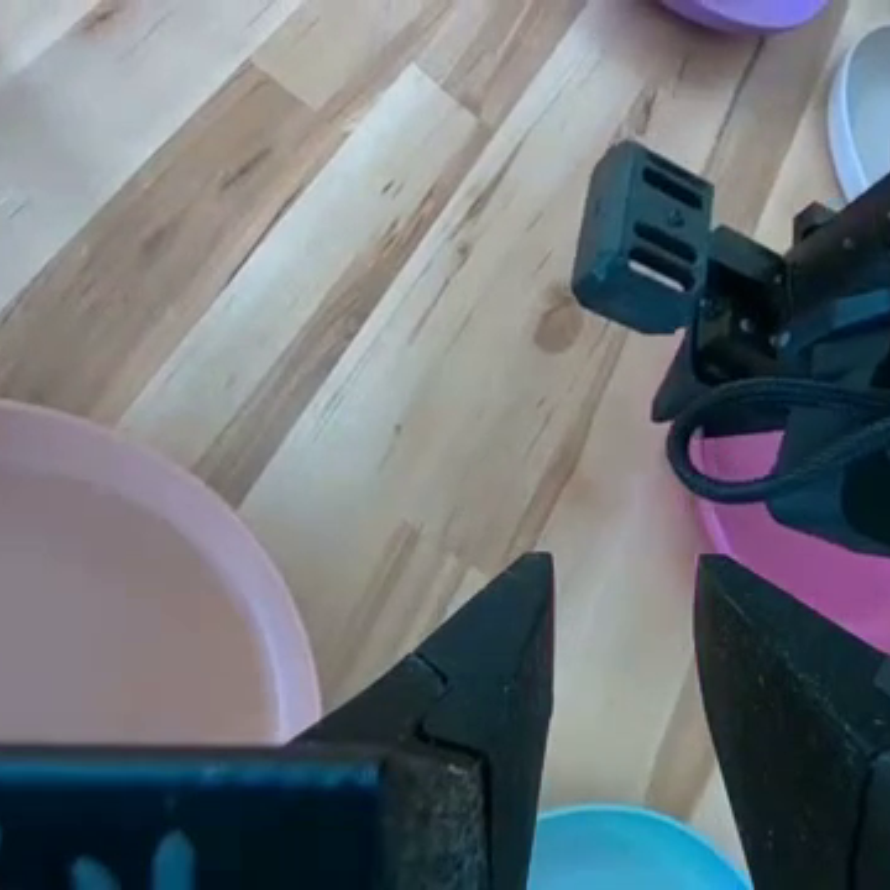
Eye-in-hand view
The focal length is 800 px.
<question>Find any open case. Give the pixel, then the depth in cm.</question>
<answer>No open case in view, so I can't say.</answer>
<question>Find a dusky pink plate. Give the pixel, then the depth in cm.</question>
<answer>column 16, row 621, 22.2 cm</answer>
